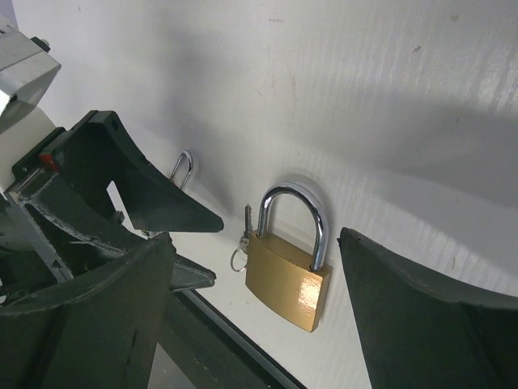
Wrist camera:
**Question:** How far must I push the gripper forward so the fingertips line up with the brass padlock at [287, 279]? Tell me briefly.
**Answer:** 1.2 cm in the pointing direction.

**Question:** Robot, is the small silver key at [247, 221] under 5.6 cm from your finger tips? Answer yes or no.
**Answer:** No.

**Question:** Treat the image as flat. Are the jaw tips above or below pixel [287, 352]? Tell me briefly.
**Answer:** In the image, the jaw tips are above pixel [287, 352].

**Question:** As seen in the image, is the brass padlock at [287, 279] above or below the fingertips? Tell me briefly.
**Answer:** In the image, the brass padlock at [287, 279] is below the fingertips.

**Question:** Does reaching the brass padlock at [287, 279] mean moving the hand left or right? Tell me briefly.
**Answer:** Looks like right.

